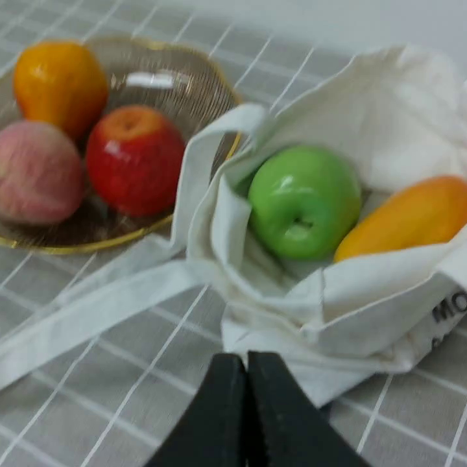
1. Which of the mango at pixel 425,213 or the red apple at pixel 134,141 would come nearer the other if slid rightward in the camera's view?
the red apple
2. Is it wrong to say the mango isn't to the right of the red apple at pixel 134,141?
yes
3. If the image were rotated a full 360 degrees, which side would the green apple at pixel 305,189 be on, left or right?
right
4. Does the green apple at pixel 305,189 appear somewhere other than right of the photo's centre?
no
